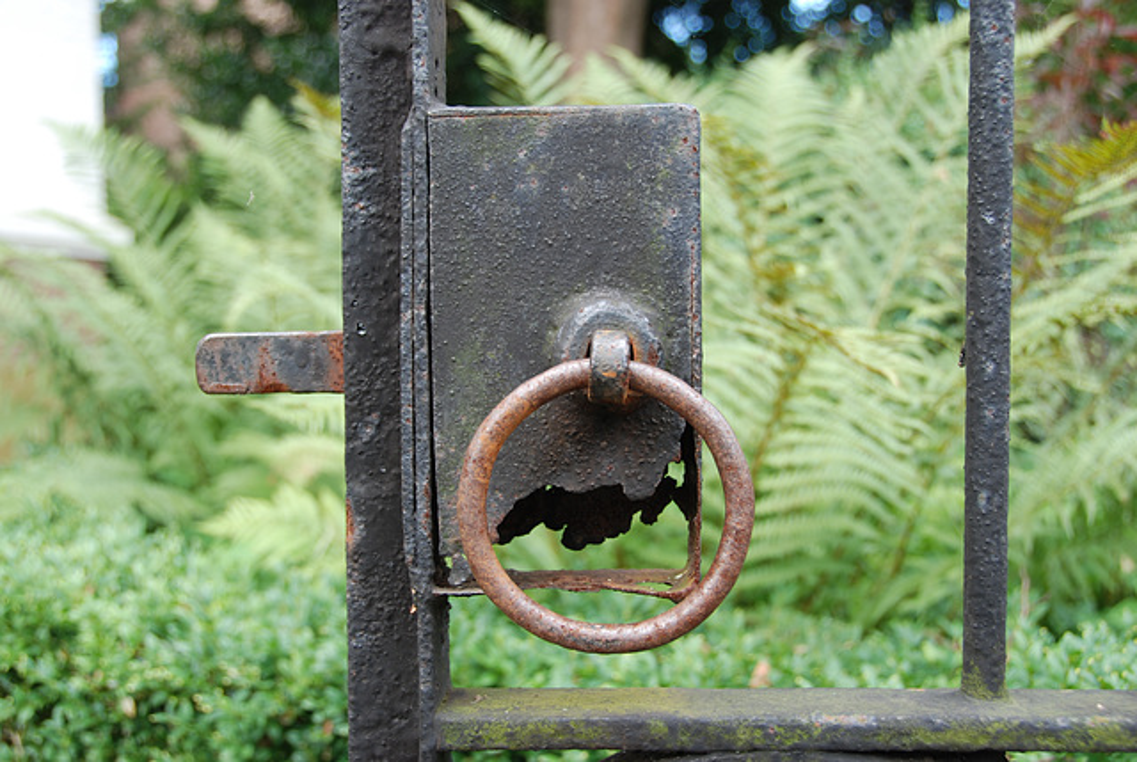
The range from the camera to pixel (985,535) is 347 mm.
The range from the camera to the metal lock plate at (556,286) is 345 mm.
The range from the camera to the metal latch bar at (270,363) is 370 mm.
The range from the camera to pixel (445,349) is 346 mm.
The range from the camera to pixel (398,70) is 369 mm.
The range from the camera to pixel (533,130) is 343 mm.
